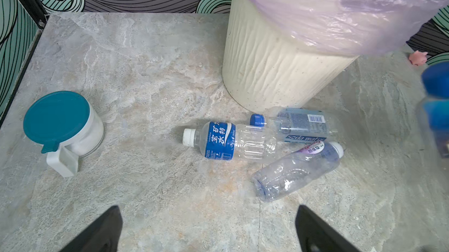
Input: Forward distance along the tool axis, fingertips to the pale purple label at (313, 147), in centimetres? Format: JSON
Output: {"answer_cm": 19.7}
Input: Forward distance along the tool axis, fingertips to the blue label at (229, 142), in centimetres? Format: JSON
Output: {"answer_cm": 18.3}
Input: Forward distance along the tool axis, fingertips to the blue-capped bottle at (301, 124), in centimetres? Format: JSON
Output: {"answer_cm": 22.8}
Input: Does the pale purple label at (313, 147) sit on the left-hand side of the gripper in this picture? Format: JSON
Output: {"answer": false}
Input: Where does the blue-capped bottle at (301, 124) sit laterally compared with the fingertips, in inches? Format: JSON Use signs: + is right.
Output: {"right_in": 7.0}
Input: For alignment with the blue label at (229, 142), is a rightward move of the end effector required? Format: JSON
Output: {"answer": true}
